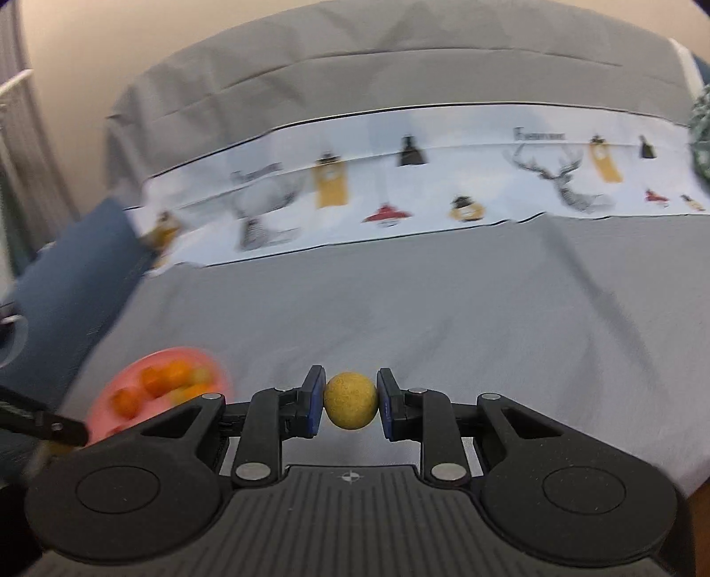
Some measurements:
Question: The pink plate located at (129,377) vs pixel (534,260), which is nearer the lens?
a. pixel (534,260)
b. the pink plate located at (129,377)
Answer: b

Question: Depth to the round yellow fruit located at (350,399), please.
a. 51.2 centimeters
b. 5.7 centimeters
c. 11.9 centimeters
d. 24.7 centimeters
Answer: c

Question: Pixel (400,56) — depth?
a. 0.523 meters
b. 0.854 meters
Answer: a

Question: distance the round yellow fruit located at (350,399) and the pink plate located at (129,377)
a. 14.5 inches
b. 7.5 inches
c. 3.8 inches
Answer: a

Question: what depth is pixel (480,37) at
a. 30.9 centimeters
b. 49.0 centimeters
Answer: b

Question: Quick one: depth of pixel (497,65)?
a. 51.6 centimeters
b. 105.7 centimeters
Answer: a

